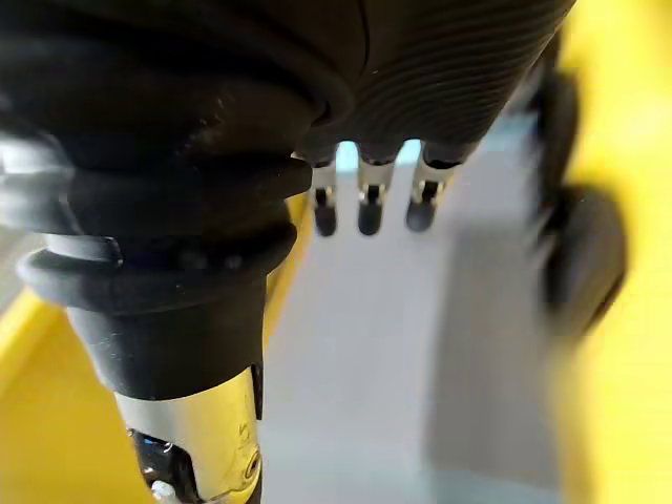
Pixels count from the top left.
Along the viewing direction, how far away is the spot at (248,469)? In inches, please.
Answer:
Maybe 4 inches.
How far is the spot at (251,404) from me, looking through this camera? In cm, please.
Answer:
Roughly 9 centimeters.
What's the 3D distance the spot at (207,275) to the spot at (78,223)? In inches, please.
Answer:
Around 1 inch.
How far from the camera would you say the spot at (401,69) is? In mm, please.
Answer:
Its depth is about 68 millimeters.
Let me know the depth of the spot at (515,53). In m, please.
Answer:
0.07 meters, roughly.
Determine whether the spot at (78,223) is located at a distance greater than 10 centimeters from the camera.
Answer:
no
